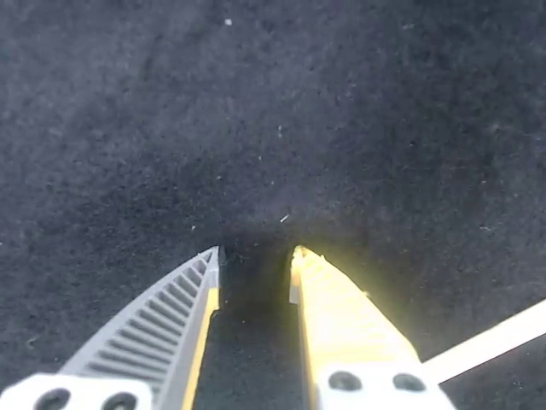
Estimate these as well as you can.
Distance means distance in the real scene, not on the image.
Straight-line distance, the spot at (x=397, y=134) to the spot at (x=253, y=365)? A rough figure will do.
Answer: 100 mm
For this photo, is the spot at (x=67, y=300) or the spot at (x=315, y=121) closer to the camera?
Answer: the spot at (x=315, y=121)
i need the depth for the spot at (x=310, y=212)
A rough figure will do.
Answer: 123 mm
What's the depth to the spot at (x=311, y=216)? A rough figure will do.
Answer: 123 mm
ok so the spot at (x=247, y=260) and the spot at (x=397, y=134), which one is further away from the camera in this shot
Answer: the spot at (x=247, y=260)
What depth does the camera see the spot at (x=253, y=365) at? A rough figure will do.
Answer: 150 mm
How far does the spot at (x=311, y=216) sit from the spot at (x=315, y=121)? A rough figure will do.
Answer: 30 mm
